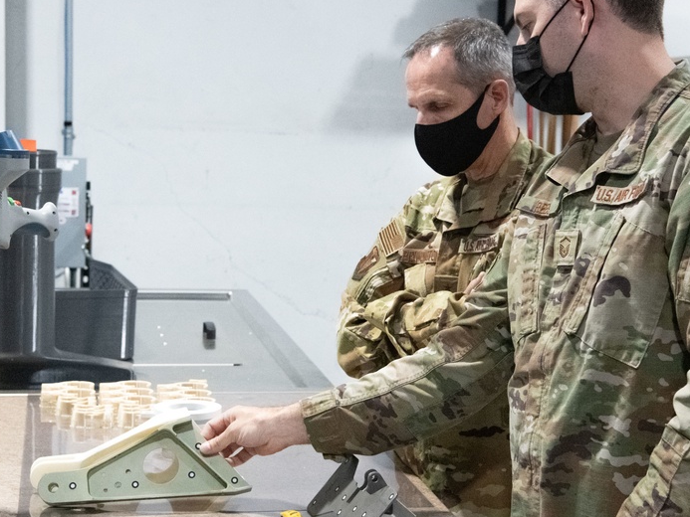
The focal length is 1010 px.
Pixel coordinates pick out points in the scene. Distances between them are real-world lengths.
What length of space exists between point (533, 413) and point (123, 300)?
160cm

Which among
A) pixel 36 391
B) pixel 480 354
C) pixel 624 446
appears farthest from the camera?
pixel 36 391

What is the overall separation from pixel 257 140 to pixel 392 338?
8.75ft

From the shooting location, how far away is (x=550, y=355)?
1353mm

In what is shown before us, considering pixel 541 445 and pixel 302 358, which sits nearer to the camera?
pixel 541 445

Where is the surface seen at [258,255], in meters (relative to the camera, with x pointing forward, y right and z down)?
(4.70, -0.40, -0.02)

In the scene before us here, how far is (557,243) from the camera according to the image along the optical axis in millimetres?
1405

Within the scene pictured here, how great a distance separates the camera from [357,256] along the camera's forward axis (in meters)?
4.81

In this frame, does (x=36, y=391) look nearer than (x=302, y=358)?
Yes

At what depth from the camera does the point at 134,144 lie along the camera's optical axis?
4.51 metres

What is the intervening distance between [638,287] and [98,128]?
3.58 meters

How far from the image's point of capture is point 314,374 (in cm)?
257

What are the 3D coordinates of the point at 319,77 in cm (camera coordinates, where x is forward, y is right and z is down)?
(466, -12, -83)

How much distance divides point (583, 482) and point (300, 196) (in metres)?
3.48

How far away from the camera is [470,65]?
2079 mm

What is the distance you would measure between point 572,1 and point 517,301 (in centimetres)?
43

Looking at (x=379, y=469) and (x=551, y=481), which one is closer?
(x=551, y=481)

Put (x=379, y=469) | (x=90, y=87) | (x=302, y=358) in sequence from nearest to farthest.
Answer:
(x=379, y=469) < (x=302, y=358) < (x=90, y=87)

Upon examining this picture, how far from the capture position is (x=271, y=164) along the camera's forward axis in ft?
15.3

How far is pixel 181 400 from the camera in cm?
208

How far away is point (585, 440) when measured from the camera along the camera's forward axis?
1.31m

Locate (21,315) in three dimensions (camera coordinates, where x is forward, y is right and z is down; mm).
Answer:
(2289, -731, 129)

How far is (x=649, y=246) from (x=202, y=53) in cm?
355
